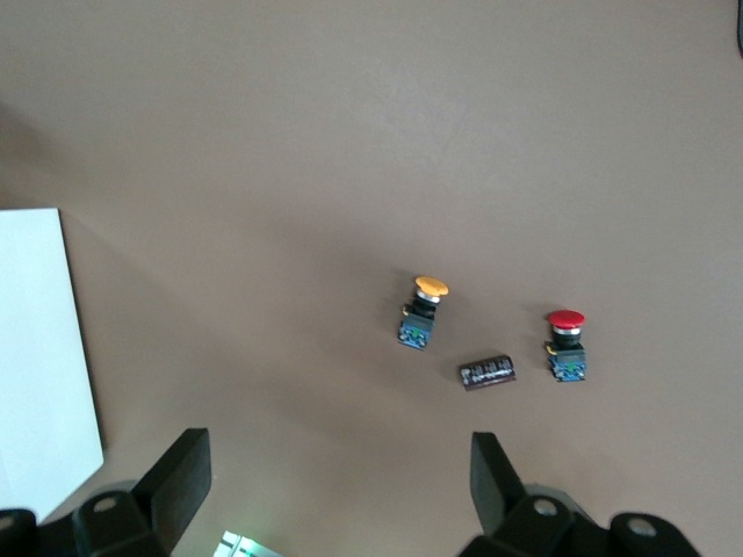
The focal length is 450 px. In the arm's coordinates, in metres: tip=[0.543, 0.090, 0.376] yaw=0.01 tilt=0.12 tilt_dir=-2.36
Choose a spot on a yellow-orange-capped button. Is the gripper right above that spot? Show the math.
Yellow-orange-capped button: pixel (420, 315)
Going straight down, the gripper lands at: (388, 267)
Gap right in the image ≈ 0.037 m
Gap up in the image ≈ -0.052 m
Image right, in the arm's axes = (cos(yaw), sin(yaw)) = (cos(0.01), sin(0.01)) = (1.000, 0.010)
Image up, in the arm's axes = (-sin(yaw), cos(yaw)) = (-0.010, 1.000)
Move = gap right * image right + gap up * image up = 0.037 * (1.000, 0.010) + (-0.052) * (-0.010, 1.000) = (0.038, -0.052) m
New position = tip + move = (0.543, 0.090) + (0.038, -0.052) = (0.581, 0.038) m
Distance to move = sqrt(0.038^2 + (-0.052)^2) = 0.064 m
Lined up (within 0.02 m)? 0.064 >= 0.02, so no
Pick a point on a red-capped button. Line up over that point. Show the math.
Red-capped button: pixel (568, 346)
Going straight down, the gripper lands at: (388, 267)
Gap right in the image ≈ 0.206 m
Gap up in the image ≈ -0.088 m
Image right, in the arm's axes = (cos(yaw), sin(yaw)) = (cos(0.01), sin(0.01)) = (1.000, 0.010)
Image up, in the arm's axes = (-sin(yaw), cos(yaw)) = (-0.010, 1.000)
Move = gap right * image right + gap up * image up = 0.206 * (1.000, 0.010) + (-0.088) * (-0.010, 1.000) = (0.207, -0.086) m
New position = tip + move = (0.543, 0.090) + (0.207, -0.086) = (0.750, 0.004) m
Distance to move = sqrt(0.207^2 + (-0.086)^2) = 0.224 m
Already lined up (within 0.02 m)? 0.224 >= 0.02, so no
